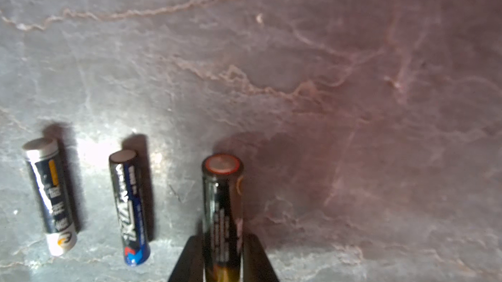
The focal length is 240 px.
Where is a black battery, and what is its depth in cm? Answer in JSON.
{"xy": [222, 167], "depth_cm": 7.7}
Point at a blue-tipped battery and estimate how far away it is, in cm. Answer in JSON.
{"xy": [124, 163], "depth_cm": 7.9}
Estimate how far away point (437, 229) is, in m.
0.092
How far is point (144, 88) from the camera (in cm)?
7.9
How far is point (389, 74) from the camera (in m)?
0.074
